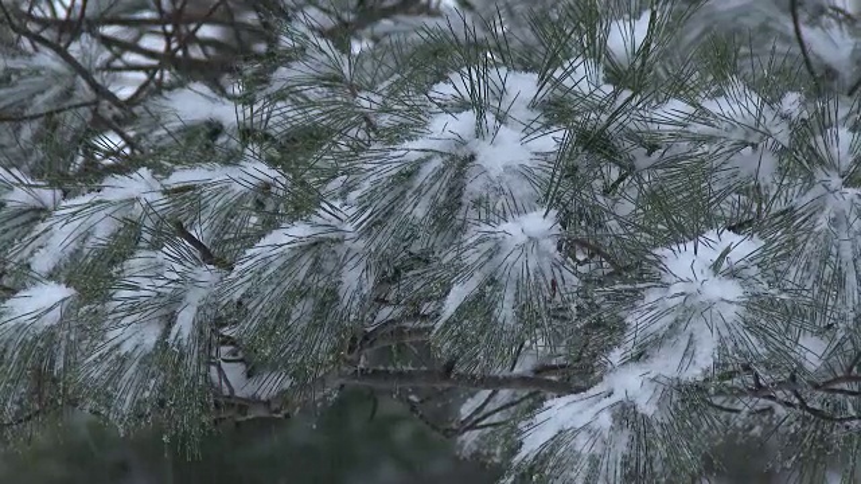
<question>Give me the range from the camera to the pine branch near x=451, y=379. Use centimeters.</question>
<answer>139.6 centimetres</answer>
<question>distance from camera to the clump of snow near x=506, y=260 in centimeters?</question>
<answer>109.7 centimetres</answer>
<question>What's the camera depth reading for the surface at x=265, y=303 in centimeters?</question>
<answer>117.7 centimetres</answer>
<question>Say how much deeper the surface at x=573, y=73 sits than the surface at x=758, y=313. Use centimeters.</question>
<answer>17.0 centimetres</answer>
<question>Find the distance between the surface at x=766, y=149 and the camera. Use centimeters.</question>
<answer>118.7 centimetres</answer>
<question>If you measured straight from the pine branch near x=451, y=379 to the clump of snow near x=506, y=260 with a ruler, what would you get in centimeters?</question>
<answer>32.1 centimetres</answer>
